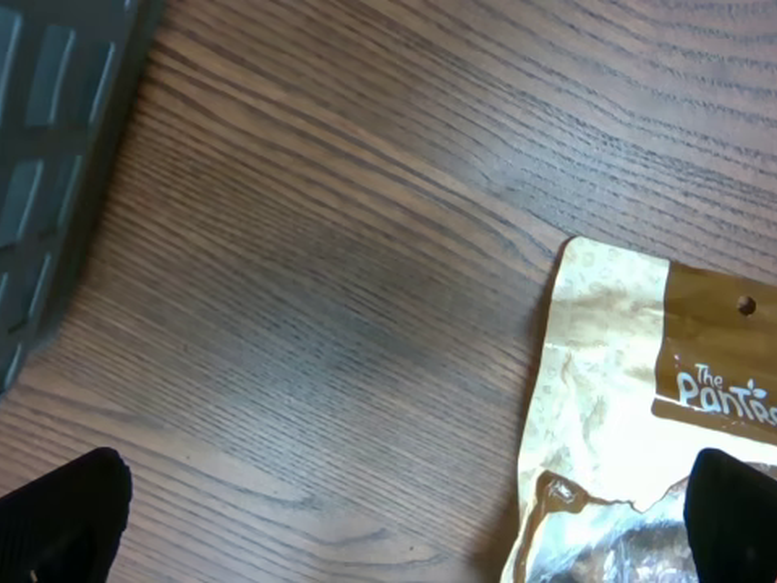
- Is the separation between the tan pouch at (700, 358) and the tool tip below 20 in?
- yes
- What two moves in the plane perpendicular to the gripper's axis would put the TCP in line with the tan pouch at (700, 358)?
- 4.7 in right and 1.6 in down
